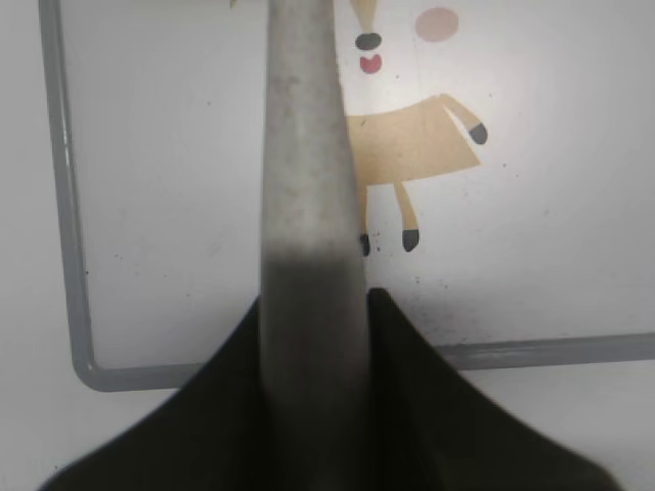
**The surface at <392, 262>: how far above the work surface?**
0.000 metres

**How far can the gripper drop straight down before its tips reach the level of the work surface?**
0.044 metres

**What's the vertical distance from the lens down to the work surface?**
0.162 metres

